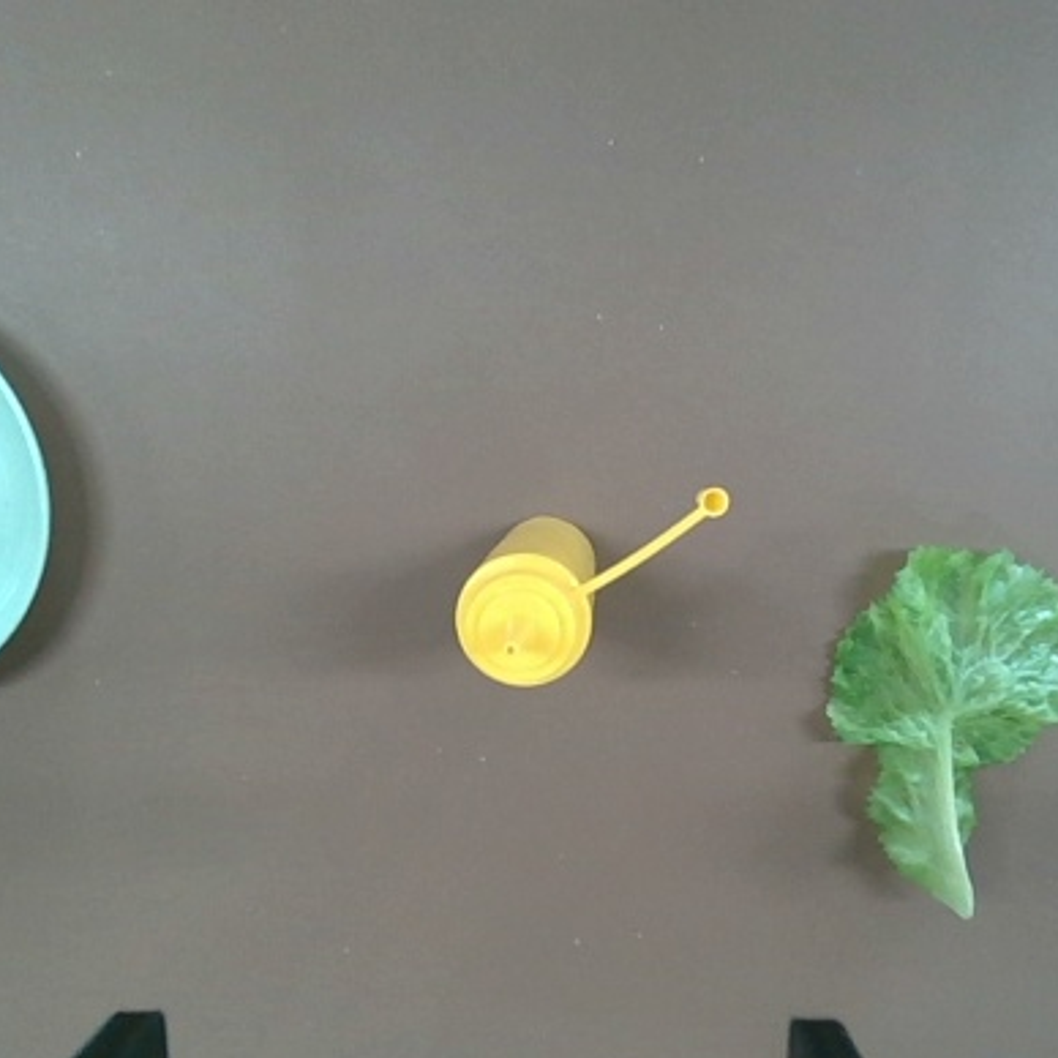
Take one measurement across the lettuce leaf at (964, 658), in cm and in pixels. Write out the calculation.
True span ≈ 14.3 cm
Endpoints: (880, 831), (1014, 556)
Span in the image = √((1014 − 880)² + (831 − 556)²) = 306 px
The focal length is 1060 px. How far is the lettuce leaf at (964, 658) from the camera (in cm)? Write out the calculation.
Distance = focal length × true span / span in the image = 1060 × 14.3 / 306 = 49.5 cm
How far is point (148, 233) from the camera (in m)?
0.476
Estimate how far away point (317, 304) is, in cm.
48.0
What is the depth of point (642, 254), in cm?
47.0
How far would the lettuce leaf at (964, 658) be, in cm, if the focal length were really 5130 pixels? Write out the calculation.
Distance = focal length × true span / span in the image = 5130 × 14.3 / 306 = 239.7 cm
